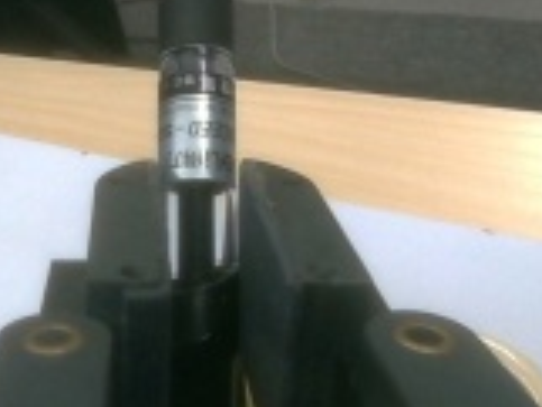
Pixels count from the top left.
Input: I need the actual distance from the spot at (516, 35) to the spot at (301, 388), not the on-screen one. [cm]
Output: ~152.7 centimeters
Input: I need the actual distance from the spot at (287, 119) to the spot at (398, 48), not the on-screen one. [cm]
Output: ~119.1 centimeters
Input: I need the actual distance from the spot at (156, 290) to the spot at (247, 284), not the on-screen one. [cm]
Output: ~2.2 centimeters
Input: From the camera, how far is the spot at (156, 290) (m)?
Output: ~0.076 meters
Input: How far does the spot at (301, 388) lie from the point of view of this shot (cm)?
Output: ~8.0 centimeters
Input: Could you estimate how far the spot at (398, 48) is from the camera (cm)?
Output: ~153.4 centimeters
